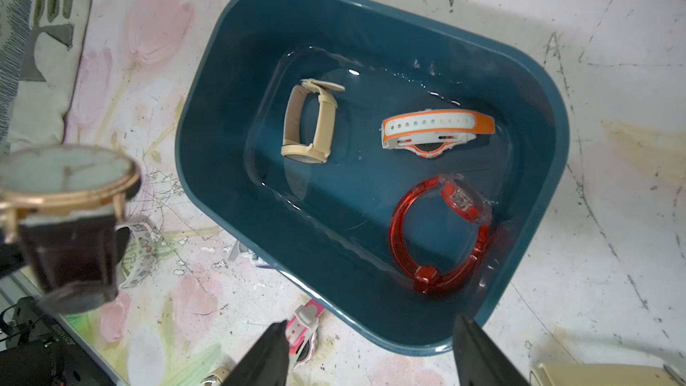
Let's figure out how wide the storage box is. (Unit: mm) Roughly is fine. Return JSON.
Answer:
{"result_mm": 163}
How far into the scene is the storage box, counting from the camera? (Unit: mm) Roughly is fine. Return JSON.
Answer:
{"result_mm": 229}
